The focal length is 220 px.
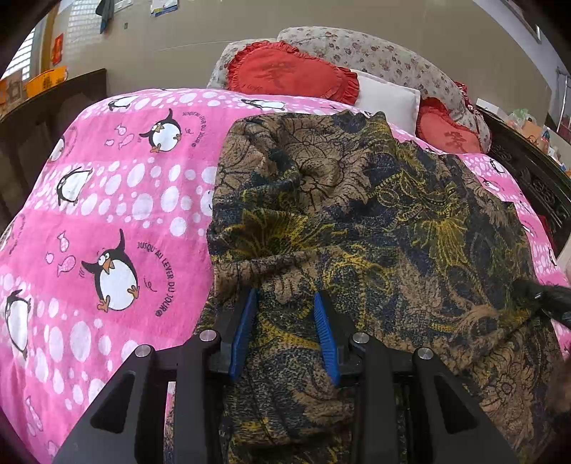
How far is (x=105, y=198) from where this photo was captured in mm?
134

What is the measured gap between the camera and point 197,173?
0.523 feet

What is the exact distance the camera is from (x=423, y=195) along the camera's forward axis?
172mm

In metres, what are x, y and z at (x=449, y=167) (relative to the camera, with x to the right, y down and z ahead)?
(0.210, -0.092, 0.212)

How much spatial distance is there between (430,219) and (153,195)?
225mm

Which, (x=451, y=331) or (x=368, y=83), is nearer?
(x=451, y=331)

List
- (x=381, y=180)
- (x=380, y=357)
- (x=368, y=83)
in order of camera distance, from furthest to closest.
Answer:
1. (x=368, y=83)
2. (x=381, y=180)
3. (x=380, y=357)

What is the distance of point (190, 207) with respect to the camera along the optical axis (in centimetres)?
14.9

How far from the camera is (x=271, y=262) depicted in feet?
0.398

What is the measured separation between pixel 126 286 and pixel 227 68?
0.836 metres

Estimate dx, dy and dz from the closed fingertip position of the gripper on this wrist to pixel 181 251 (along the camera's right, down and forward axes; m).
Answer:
(-0.068, -0.027, 0.002)

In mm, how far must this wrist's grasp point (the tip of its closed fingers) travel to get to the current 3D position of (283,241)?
33

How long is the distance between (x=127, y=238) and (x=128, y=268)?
0.025 m

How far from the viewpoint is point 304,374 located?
0.089m

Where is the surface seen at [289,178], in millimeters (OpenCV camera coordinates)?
(3, -44, 156)

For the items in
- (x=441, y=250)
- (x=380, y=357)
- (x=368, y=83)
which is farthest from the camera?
(x=368, y=83)

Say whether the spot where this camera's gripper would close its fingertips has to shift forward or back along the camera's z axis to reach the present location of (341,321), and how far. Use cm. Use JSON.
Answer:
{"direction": "back", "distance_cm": 4.2}

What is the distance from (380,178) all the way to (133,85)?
1.513m

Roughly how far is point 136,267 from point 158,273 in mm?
17

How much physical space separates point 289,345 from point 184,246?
0.091m

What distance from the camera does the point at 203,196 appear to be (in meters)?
0.155

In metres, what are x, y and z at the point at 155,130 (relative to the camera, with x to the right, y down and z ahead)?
(-0.127, -0.106, 0.167)

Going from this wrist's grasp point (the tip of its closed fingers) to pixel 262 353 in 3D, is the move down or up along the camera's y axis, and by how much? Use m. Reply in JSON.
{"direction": "down", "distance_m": 0.020}

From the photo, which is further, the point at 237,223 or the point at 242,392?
the point at 237,223

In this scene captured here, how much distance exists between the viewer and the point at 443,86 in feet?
1.921

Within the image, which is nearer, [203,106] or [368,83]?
[203,106]

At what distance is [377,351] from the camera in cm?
6.6
